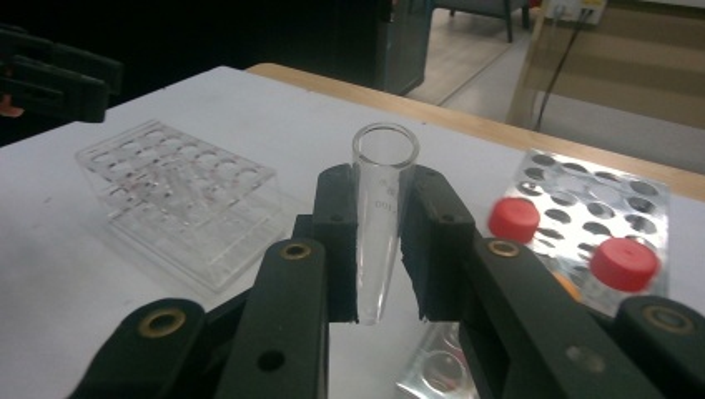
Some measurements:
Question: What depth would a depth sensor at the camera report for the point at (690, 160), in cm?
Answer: 167.6

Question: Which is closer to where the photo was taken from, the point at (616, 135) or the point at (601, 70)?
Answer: point at (601, 70)

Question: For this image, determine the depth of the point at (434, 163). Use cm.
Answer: 42.0

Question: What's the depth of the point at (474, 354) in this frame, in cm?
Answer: 7.5

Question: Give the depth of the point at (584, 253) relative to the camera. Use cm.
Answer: 21.9

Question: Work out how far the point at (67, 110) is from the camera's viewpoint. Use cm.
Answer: 19.1

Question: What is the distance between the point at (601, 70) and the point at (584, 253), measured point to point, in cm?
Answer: 138.6

